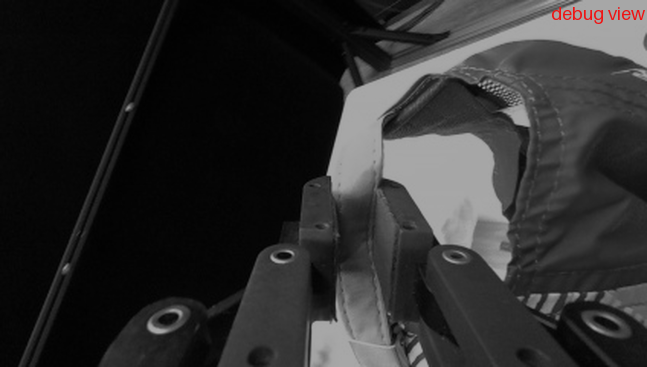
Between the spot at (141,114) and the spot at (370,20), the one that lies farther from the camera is the spot at (370,20).
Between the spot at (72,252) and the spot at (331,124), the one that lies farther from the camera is the spot at (331,124).
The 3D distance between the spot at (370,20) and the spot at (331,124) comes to 0.6 m.
